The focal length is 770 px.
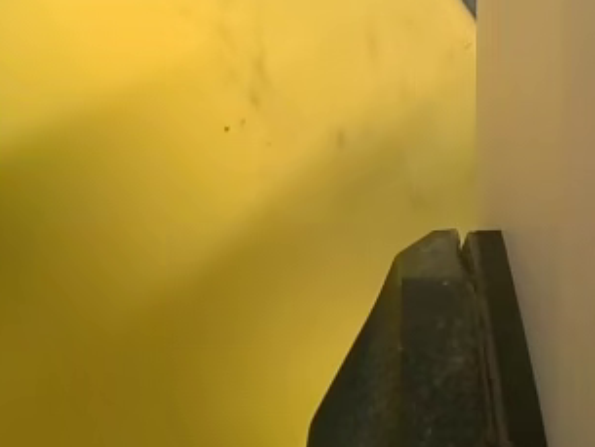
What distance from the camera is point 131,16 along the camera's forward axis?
19.4cm

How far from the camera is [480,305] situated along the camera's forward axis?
0.070 m

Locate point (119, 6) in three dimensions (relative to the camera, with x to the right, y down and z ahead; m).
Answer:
(-0.042, -0.052, 0.192)

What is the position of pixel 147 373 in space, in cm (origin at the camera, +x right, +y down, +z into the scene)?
(-2.7, 2.7, 14.6)

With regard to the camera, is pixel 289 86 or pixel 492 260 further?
pixel 289 86

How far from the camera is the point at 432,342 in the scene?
0.067 meters

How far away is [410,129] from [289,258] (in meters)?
0.091

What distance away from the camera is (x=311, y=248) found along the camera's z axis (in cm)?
19.7

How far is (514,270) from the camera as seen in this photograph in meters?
0.070

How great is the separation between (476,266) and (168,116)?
123 millimetres

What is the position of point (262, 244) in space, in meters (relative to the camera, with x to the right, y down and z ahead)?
(-0.008, 0.005, 0.185)

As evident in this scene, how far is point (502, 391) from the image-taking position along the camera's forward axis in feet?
0.204

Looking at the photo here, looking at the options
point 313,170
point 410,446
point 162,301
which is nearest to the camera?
point 410,446

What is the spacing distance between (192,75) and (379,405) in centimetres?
14.6

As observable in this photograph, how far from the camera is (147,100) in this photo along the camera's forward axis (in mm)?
183

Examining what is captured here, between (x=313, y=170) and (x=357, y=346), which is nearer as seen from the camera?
(x=357, y=346)

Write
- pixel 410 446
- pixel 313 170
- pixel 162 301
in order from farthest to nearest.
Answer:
pixel 313 170 > pixel 162 301 > pixel 410 446

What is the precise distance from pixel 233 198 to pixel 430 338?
12.3 centimetres

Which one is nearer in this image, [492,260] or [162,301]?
[492,260]

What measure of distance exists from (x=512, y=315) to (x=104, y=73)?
5.21 inches

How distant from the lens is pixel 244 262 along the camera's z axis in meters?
0.178

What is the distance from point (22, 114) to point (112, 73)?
1.13 inches

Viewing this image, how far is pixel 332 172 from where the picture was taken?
218 mm
